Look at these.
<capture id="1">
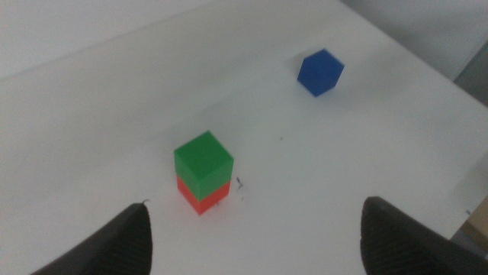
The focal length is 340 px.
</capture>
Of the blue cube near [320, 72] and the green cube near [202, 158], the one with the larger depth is the blue cube.
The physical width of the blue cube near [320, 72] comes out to 7.1 cm.
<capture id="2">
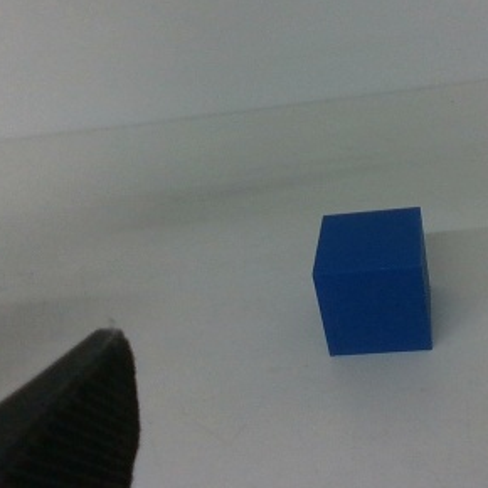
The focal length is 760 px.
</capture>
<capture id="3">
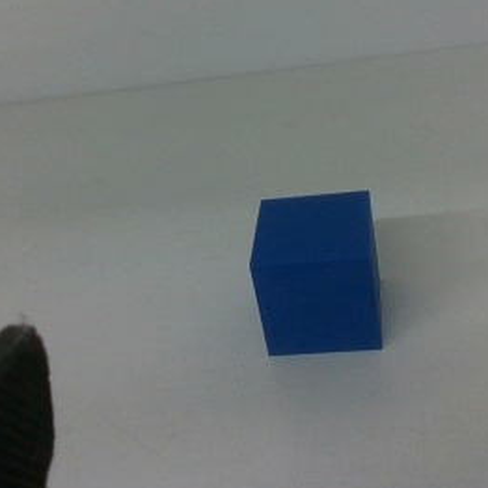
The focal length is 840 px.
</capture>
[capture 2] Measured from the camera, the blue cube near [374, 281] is 33.4 cm away.
